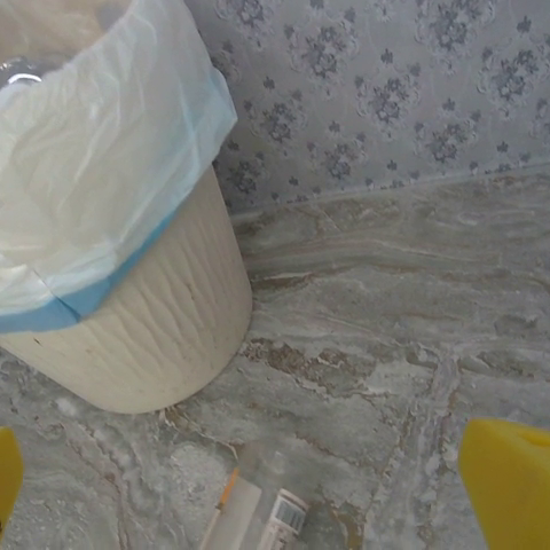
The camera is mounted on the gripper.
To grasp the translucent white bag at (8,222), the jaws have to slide left.
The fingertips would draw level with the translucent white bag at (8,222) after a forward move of 5.0 in.
